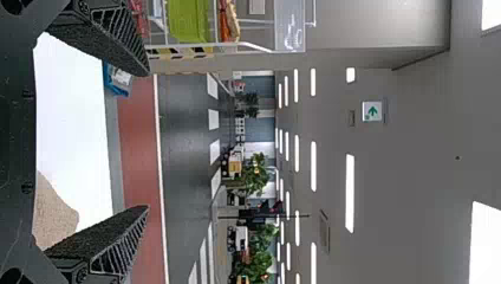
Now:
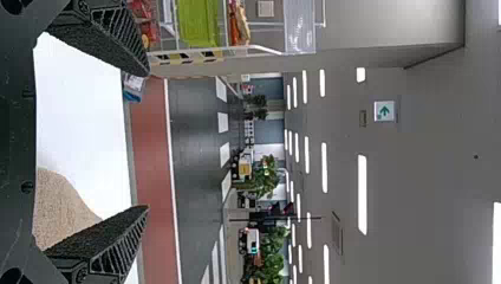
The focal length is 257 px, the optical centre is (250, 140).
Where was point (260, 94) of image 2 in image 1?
[252, 91]
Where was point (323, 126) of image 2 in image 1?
[313, 125]
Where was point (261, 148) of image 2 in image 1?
[252, 146]
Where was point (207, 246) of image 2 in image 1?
[195, 244]
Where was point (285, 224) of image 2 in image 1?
[274, 222]
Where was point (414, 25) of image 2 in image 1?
[402, 27]
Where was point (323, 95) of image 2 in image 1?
[313, 94]
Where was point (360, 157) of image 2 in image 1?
[349, 157]
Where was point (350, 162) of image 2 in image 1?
[338, 161]
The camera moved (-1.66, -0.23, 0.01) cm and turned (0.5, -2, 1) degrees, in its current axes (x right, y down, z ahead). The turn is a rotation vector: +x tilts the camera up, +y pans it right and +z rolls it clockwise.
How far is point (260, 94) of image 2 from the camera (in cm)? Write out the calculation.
In image 1: (252, 91)
Lens distortion: small
Corrected for the turn = (252, 91) rotated by (-0.5, 2, -1) degrees = (260, 93)
Parallax in y = 93 - 94 = -1 px, too small to triangulate
Depth ≈ 1085.3 cm
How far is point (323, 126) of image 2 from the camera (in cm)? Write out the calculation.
In image 1: (313, 125)
Lens distortion: small
Corrected for the turn = (313, 125) rotated by (-0.5, 2, -1) degrees = (322, 126)
Parallax in x = 322 - 323 = -1 px, too small to triangulate
Depth ≈ 657.7 cm
